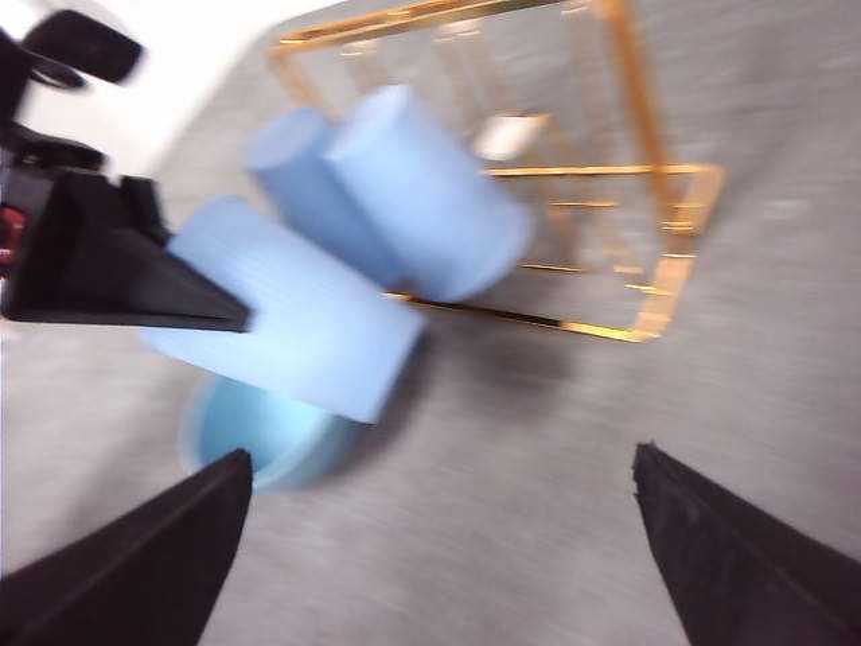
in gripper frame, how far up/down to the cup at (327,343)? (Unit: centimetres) Down: 2.9 centimetres.
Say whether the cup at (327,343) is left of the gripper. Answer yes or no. Yes
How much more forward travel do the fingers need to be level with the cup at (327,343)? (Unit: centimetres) About 13.1 centimetres.
